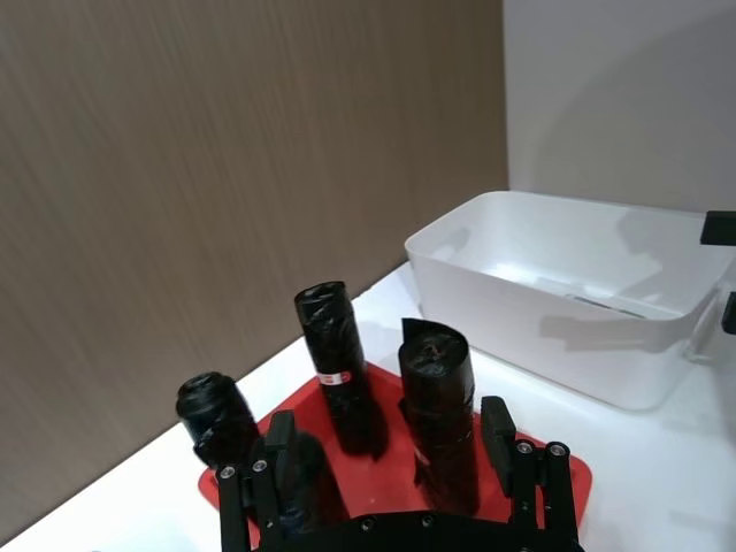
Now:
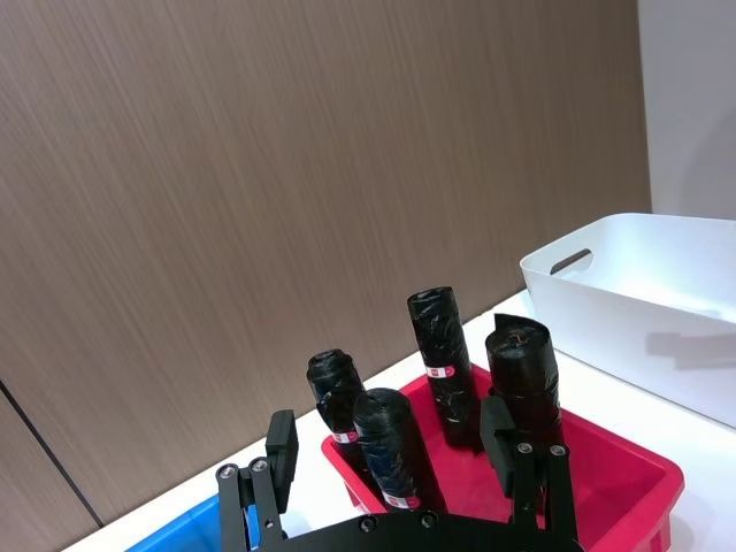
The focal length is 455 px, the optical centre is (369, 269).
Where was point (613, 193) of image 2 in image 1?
[479, 168]
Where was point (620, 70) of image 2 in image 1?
[487, 44]
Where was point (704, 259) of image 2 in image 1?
[568, 237]
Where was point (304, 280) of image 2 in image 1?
[158, 273]
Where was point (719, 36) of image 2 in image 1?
[571, 22]
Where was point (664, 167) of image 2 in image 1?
[521, 143]
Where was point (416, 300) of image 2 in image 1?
[306, 300]
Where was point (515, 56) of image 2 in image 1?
[393, 17]
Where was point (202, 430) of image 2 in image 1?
[26, 478]
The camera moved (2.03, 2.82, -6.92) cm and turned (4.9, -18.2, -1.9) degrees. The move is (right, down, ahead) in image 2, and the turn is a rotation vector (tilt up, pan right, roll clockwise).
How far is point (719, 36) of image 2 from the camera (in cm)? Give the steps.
In image 1: (571, 22)
Lens distortion: small
Corrected for the turn = (571, 22) rotated by (-4.9, 18.2, 1.9) degrees = (774, 32)
Disparity in x = 774 - 719 = 55 px
Pixels from centre = 774 - 369 = 405 px
Depth = (focal length × move right - pixels from centre × move ahead) / disparity = (455 × 2.03 - 405 × (-6.92)) / 55 = (923.65 - (-2802.6)) / 55 = 3726.25 / 55 = 67.8 cm
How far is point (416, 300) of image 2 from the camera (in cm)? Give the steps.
In image 1: (306, 300)
Lens distortion: small
Corrected for the turn = (306, 300) rotated by (-4.9, 18.2, 1.9) degrees = (450, 340)
Disparity in y = 340 - 300 = 40 px
Pixels from centre = 340 - 269 = 71 px
Depth = (focal length × move down - pixels from centre × move ahead) / disparity = (455 × 2.82 - 71 × (-6.92)) / 40 = (1283.1 - (-491.32)) / 40 = 1774.42 / 40 = 44.4 cm
